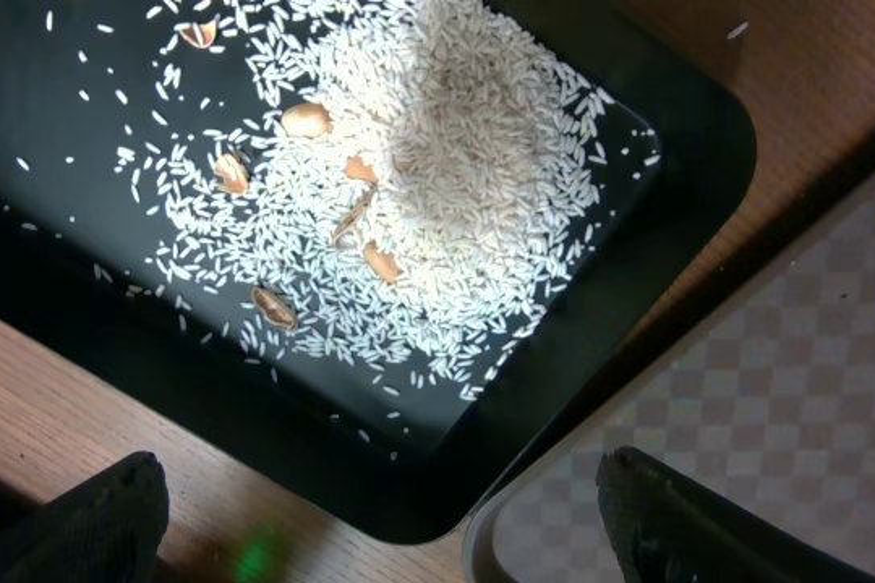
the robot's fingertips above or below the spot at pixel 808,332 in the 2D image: below
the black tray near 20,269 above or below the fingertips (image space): above
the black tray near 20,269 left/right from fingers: 14.0 cm to the left
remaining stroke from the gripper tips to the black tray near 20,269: 11.7 cm
